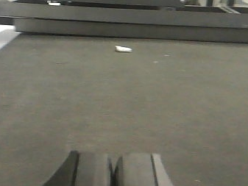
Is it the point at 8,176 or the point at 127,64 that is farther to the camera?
the point at 127,64

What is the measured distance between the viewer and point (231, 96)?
0.63 meters

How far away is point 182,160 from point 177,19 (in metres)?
0.66

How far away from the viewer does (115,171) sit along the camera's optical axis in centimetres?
10.4

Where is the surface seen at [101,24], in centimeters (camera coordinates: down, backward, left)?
(-19.1, -101.7, 6.2)

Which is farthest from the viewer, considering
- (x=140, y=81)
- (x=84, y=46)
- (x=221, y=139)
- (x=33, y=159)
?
(x=84, y=46)

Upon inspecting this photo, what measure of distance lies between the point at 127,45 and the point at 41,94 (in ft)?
1.31

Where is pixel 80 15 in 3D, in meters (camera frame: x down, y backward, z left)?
(-0.216, -1.007, 0.120)

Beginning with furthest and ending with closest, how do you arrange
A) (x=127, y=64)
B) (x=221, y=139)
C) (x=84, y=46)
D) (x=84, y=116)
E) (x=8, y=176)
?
(x=84, y=46), (x=127, y=64), (x=84, y=116), (x=221, y=139), (x=8, y=176)

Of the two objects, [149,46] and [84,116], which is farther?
[149,46]

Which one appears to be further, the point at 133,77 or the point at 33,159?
the point at 133,77

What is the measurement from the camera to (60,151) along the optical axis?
1.372ft

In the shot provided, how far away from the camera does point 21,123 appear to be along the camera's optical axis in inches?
19.05

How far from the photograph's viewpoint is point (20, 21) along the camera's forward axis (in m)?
1.01

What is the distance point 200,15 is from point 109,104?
1.829 feet

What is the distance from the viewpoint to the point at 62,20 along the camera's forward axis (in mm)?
1014

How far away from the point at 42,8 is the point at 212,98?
591 millimetres

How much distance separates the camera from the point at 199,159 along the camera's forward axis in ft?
1.39

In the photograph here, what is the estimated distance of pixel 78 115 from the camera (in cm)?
52.1

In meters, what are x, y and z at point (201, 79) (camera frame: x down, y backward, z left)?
(-0.025, -0.709, -0.150)

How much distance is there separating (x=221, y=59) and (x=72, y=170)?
806 millimetres

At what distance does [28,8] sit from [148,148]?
704 mm

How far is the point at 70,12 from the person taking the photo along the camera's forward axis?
3.303ft
